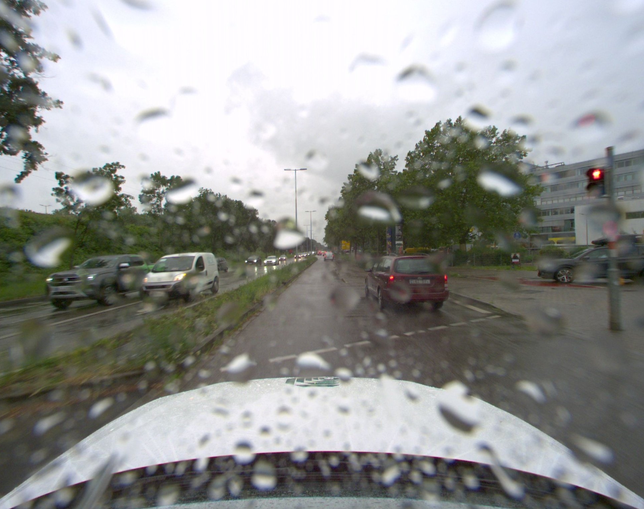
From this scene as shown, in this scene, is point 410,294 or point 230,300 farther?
point 230,300

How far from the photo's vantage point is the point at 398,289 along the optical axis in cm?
783

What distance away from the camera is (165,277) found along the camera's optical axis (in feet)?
35.2

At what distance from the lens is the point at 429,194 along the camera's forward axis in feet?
117

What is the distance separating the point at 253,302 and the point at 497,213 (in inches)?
1242

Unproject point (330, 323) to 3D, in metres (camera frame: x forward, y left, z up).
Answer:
(7.06, -0.18, -1.48)

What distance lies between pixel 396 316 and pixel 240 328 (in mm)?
3575

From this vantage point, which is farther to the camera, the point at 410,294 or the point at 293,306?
the point at 293,306

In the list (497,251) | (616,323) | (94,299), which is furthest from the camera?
(497,251)

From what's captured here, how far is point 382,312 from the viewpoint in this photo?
313 inches

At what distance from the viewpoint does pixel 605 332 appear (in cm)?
628

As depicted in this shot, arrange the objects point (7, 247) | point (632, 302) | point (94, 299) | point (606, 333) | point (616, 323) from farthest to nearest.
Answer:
point (7, 247), point (94, 299), point (632, 302), point (616, 323), point (606, 333)

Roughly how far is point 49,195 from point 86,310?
615 inches

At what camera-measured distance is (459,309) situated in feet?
25.3

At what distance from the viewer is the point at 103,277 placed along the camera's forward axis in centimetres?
1080

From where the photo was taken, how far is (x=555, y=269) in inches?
597

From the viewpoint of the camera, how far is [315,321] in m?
7.33

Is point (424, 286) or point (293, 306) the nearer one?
point (424, 286)

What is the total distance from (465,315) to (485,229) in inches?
1128

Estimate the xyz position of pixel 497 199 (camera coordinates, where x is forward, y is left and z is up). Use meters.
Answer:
(32.12, -16.95, 5.25)

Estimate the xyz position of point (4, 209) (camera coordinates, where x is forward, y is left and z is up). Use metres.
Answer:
(28.06, 28.80, 4.03)

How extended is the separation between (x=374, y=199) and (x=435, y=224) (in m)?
6.63

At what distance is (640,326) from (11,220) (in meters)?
39.6
